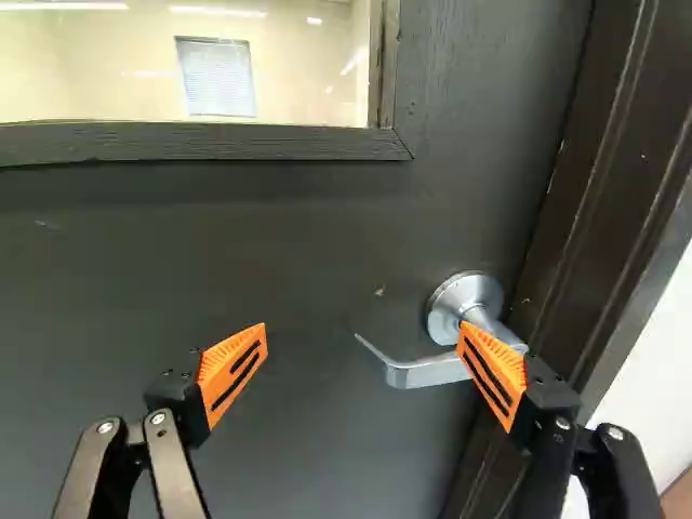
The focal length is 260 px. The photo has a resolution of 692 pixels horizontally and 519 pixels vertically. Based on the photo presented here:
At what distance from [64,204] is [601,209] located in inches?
14.63

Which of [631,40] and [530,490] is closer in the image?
[530,490]

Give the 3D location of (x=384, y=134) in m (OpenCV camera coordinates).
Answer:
(0.019, -0.091, 0.173)

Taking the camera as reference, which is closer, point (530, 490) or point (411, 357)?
point (530, 490)

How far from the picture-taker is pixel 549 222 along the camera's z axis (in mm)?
234

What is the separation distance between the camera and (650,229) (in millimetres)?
174

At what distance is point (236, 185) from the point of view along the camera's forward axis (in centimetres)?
17.2

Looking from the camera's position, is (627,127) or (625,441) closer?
(625,441)

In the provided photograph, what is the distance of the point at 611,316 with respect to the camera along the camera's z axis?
0.20m

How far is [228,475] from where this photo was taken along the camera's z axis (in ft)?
0.92

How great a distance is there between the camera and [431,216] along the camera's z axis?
219mm

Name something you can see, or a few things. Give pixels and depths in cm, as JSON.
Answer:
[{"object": "silver lever handle", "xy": [427, 374], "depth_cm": 19.6}]

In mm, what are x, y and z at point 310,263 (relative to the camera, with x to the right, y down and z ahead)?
(-36, -5, 207)

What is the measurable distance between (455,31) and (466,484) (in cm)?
55.5

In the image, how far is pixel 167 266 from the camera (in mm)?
181

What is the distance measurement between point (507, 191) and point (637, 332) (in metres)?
0.16

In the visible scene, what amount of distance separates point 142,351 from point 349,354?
173 mm

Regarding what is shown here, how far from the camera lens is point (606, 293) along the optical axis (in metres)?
0.20
